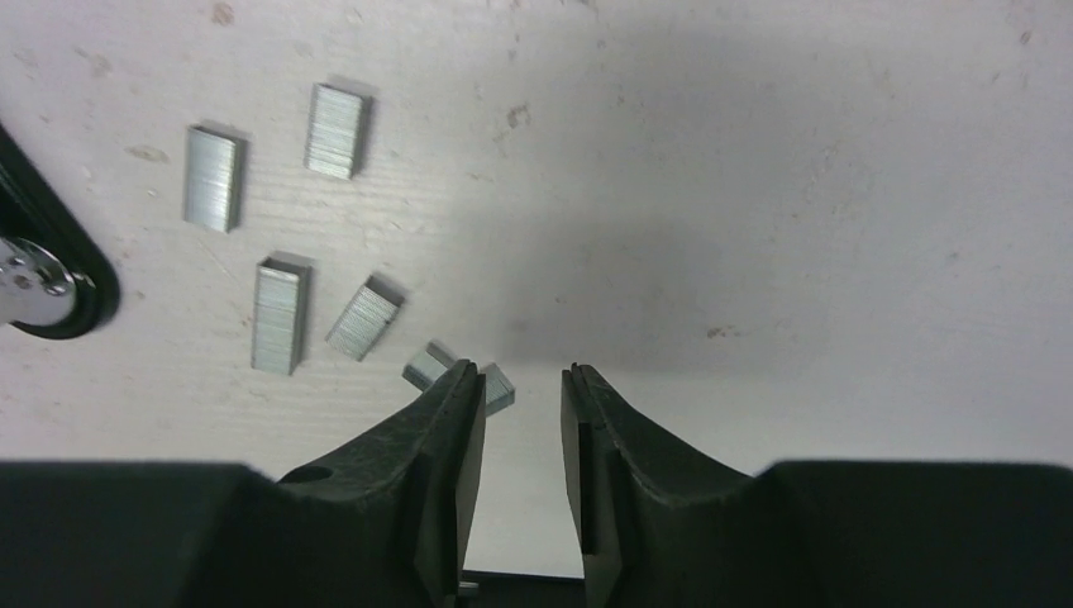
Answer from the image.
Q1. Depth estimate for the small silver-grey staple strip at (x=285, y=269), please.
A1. 16.0 centimeters.

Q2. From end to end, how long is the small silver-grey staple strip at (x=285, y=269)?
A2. 3.8 centimeters.

